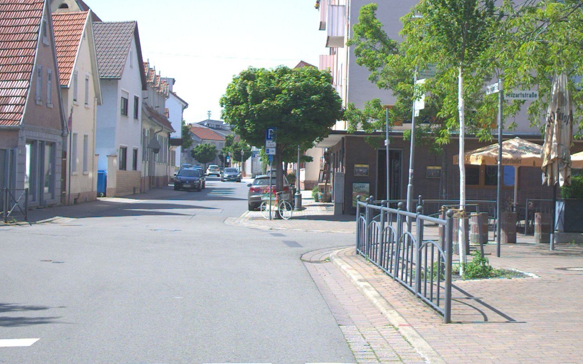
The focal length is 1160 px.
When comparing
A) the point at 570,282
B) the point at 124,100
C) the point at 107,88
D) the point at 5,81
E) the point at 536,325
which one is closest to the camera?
the point at 536,325

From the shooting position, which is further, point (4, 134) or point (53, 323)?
point (4, 134)

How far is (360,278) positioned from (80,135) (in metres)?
30.9

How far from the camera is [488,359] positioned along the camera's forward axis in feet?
29.0

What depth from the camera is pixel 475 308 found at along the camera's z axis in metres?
11.9

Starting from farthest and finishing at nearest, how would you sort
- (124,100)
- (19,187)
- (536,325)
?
(124,100) → (19,187) → (536,325)

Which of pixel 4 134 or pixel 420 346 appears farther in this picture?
pixel 4 134

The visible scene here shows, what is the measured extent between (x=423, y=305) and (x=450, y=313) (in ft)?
3.34

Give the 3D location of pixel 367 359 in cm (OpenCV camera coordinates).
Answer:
(58, 135, 890)

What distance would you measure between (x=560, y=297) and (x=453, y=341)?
137 inches

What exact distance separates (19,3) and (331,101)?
12009mm

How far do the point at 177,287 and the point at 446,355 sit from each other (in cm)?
645

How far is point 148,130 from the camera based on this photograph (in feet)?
212

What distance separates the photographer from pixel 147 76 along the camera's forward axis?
63.8 metres

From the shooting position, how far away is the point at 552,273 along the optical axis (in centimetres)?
1580

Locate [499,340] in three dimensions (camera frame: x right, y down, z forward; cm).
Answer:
(176, 134, 985)

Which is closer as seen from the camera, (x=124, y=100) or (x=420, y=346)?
(x=420, y=346)

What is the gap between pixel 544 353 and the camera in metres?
9.06

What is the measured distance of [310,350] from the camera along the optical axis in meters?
9.33

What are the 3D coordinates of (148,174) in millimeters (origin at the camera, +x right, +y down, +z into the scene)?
(-7896, -410, 64163)

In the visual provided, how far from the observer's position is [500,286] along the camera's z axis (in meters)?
14.1

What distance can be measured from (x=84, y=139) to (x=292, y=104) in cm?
1286

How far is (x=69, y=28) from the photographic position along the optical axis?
155 ft
